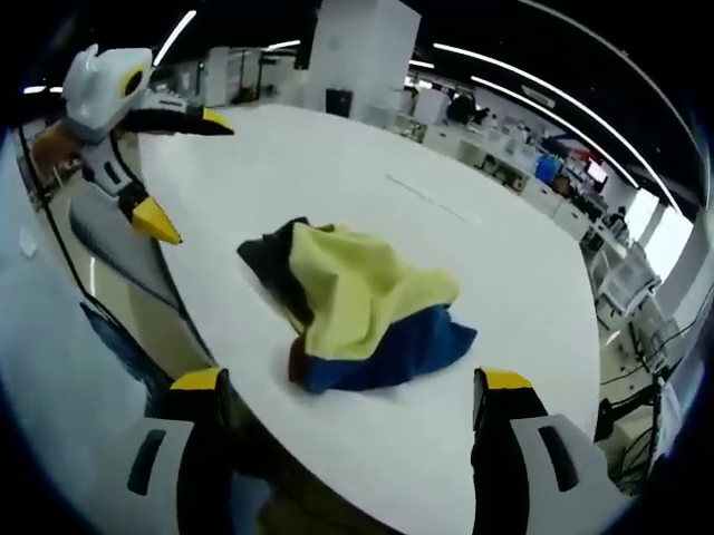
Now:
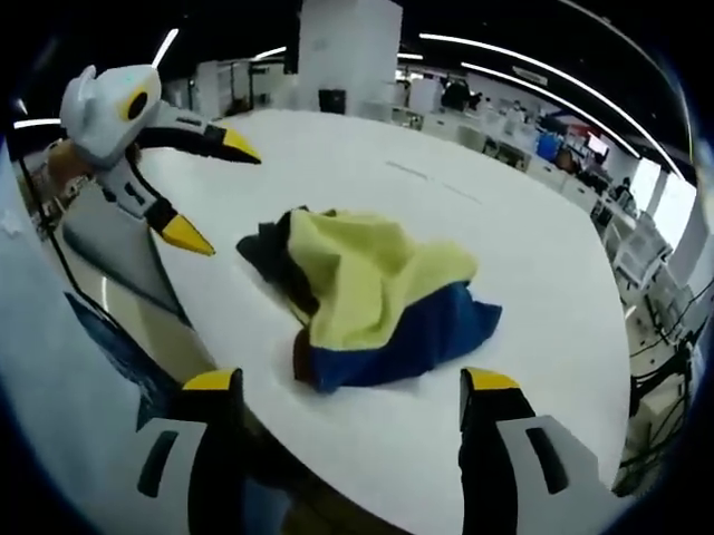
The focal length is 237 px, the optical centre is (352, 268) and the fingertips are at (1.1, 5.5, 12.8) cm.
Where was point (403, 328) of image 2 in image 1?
[386, 343]
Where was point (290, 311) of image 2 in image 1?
[287, 319]
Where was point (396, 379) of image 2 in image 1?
[377, 387]
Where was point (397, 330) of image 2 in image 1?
[381, 345]
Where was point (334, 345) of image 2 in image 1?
[327, 354]
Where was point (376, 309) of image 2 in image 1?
[364, 325]
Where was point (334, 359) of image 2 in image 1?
[324, 365]
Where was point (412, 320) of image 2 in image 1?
[394, 337]
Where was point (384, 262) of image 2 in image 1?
[375, 282]
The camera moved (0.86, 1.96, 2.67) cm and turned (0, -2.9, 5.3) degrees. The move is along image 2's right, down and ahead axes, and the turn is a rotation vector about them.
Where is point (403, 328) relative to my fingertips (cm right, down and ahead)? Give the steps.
Same point in image 1: (386, 343)
Lens distortion: too large to triangulate
Depth by eye ~ 20.7 cm
Right of the camera ~ 4.6 cm
Down from the camera ~ 5.5 cm
From the fingertips = (right, down, depth) - fingertips = (4.6, 5.5, 20.7) - (1.1, 5.5, 12.8) = (3.5, 0.0, 7.9) cm
Between the fingers? no
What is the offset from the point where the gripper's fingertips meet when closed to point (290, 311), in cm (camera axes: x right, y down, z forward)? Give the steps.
Same point in image 1: (287, 319)
Lens distortion: too large to triangulate
Depth by eye ~ 24.6 cm
Right of the camera ~ -6.6 cm
Down from the camera ~ 4.7 cm
From the fingertips = (right, down, depth) - fingertips = (-6.6, 4.7, 24.6) - (1.1, 5.5, 12.8) = (-7.7, -0.8, 11.8) cm
Between the fingers? no
